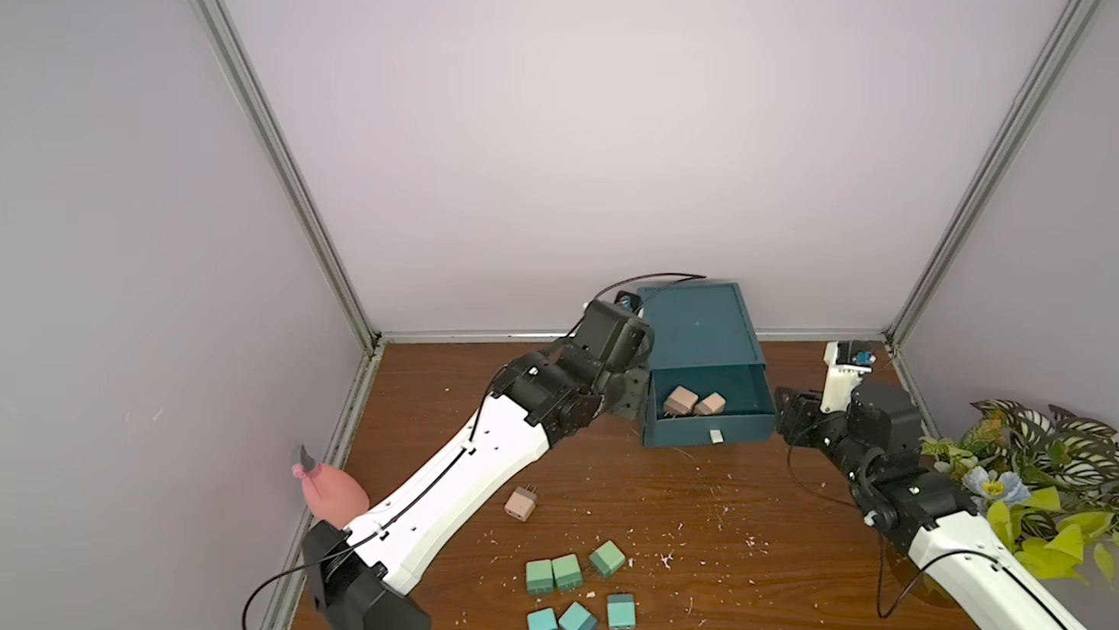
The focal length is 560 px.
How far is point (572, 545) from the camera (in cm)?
92.5
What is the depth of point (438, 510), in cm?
45.6
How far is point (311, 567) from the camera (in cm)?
44.9
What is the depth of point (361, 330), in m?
1.23
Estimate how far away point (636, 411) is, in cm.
68.2
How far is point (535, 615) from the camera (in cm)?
83.4
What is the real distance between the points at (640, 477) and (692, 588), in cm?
21.9
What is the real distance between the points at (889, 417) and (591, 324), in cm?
31.4
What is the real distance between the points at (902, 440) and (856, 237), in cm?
64.3
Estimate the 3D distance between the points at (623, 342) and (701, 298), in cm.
46.4
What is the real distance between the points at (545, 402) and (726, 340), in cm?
49.5
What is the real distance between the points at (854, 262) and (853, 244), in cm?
3.7
